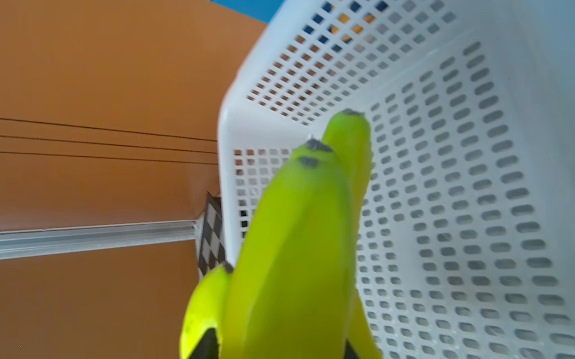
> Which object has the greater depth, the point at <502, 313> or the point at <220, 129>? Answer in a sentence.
In terms of distance to the camera, between the point at <502, 313> and the point at <220, 129> the larger belongs to the point at <220, 129>.
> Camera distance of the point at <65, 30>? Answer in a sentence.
In camera coordinates, the point at <65, 30> has a depth of 0.224 meters.
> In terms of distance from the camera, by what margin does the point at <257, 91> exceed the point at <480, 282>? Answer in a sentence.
The point at <257, 91> is more remote from the camera than the point at <480, 282> by 0.070 meters.
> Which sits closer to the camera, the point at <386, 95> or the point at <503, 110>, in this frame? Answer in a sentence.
Checking the point at <386, 95> against the point at <503, 110>, the one with less depth is the point at <503, 110>.
